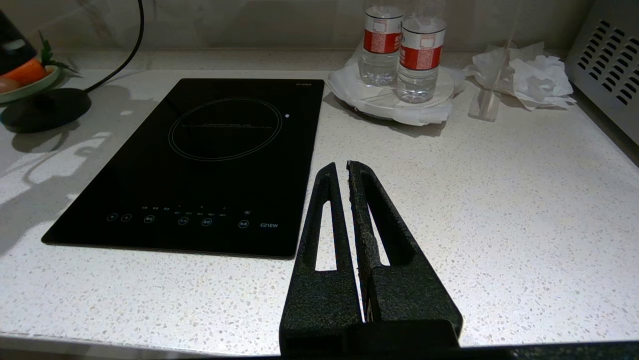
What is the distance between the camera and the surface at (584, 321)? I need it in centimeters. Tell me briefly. It's roughly 30.2 centimeters from the lens.
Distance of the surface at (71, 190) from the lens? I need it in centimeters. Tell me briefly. Maybe 45.2 centimeters.
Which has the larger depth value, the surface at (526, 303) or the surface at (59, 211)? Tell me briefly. The surface at (59, 211) is the more distant one.
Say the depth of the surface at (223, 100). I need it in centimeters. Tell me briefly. About 61.1 centimeters from the camera.
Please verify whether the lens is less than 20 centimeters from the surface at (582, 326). No
